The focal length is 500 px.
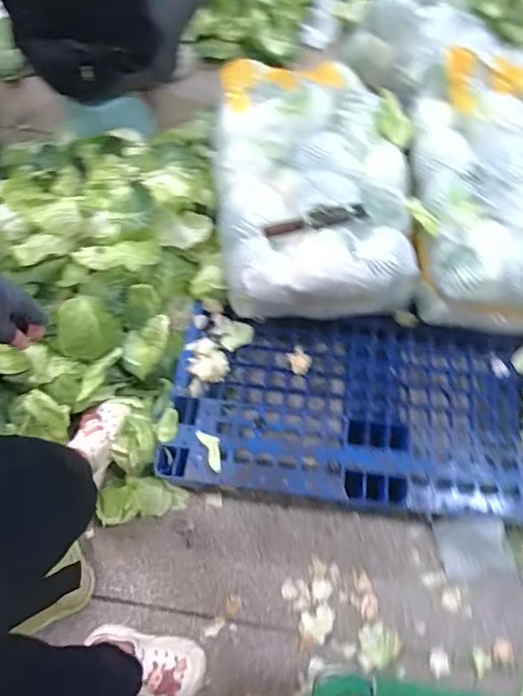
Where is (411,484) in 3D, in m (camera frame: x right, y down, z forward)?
(0.350, 0.312, 1.138)

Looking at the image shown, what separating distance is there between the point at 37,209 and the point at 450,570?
1275 millimetres

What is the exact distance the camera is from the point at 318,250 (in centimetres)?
108.1

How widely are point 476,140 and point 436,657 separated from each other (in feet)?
4.00

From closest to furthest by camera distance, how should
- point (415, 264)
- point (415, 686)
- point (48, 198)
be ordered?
point (415, 686) < point (415, 264) < point (48, 198)

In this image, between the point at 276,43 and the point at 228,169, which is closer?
the point at 228,169

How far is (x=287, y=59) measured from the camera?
6.314 feet

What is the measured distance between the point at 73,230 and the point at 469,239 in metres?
0.94

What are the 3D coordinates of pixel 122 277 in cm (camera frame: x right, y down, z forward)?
(-33.8, -17.9, 127.6)

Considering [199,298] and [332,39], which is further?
[332,39]

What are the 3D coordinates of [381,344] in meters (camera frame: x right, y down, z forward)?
(0.319, -0.012, 1.289)

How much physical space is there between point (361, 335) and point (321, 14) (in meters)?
1.44

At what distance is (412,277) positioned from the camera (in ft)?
3.64

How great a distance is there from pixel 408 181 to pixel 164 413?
2.725 feet

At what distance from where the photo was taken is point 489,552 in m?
1.14

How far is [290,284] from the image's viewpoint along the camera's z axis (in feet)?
3.50

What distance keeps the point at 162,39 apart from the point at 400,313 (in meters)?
1.05

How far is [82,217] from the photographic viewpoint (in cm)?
127.0

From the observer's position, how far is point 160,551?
124.5 centimetres

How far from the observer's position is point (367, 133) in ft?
4.00

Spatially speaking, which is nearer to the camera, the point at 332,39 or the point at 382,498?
the point at 382,498

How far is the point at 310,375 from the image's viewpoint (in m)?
1.30

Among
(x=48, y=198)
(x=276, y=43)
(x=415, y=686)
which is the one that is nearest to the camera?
(x=415, y=686)
